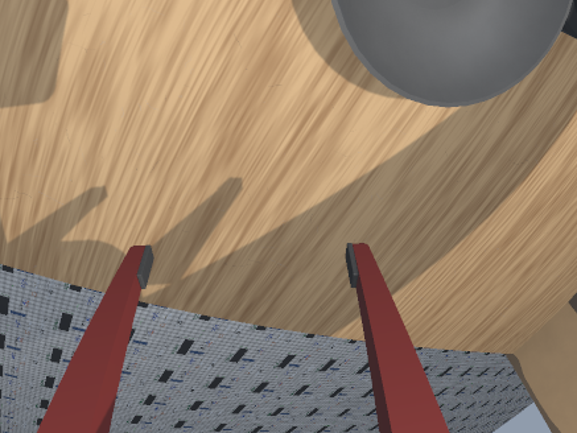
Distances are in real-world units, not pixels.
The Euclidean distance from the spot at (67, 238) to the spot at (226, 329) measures 132.4 cm.
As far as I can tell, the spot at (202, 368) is 167.4 cm from the camera.
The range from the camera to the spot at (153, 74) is 22.2 cm.
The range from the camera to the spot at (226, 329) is 153.4 cm.
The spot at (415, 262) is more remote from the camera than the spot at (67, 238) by 11.1 cm.
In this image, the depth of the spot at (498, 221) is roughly 38.3 cm.
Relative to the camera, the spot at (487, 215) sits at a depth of 37.3 cm.
